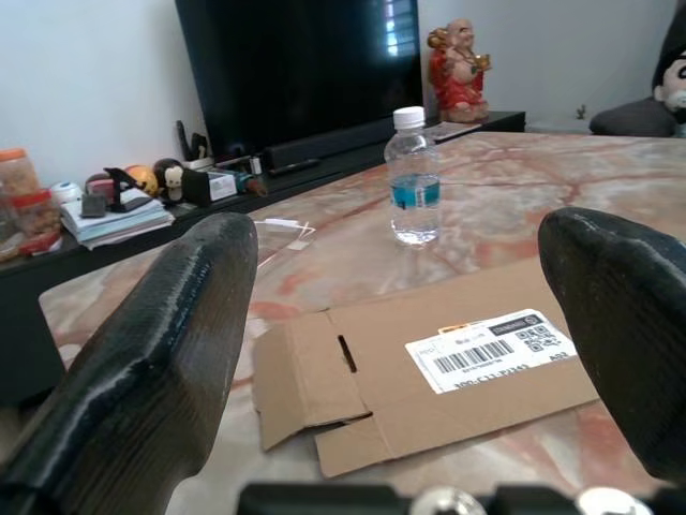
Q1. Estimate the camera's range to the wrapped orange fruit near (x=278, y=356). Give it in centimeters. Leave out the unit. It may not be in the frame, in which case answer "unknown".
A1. unknown

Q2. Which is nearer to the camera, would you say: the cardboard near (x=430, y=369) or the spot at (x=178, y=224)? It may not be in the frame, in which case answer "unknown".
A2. cardboard near (x=430, y=369)

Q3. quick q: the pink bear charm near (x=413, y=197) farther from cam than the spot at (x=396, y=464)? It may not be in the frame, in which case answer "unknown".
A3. unknown

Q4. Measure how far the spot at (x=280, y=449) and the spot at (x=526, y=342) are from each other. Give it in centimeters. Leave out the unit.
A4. 16.2

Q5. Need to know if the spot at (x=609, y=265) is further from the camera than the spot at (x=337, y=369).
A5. no

